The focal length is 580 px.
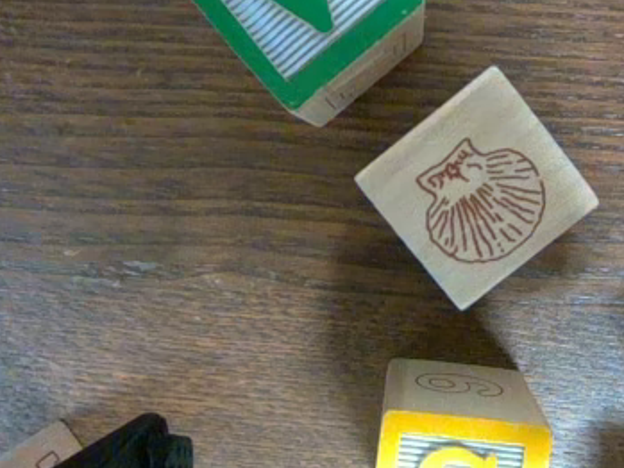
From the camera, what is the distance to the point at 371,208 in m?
0.131

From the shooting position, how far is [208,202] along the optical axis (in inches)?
5.40

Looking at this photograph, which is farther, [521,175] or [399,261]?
[399,261]

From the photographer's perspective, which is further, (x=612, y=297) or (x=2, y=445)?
(x=2, y=445)

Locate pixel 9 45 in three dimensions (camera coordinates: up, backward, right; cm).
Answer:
(4.2, -14.1, -6.6)

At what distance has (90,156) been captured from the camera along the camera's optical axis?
5.54 inches

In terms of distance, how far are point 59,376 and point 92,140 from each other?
56 millimetres

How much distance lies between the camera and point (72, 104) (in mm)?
140

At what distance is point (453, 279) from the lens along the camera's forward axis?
0.098 m

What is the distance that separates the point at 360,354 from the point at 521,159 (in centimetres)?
6.2

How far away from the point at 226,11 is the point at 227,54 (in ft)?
0.108

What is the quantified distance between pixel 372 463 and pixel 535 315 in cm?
5.2

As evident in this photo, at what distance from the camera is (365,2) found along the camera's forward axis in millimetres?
97

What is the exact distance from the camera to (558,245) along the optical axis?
0.409 feet

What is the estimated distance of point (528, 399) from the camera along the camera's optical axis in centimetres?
11.0

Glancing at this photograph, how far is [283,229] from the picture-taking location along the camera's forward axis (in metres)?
0.135

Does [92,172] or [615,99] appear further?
[92,172]

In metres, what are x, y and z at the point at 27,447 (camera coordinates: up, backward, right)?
(-0.046, -0.136, -0.061)

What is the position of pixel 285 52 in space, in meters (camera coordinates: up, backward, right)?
(0.031, -0.100, -0.004)

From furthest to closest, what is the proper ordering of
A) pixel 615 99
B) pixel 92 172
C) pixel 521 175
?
pixel 92 172, pixel 615 99, pixel 521 175

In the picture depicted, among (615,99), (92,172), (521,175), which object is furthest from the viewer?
(92,172)

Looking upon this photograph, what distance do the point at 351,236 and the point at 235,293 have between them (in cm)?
3.0
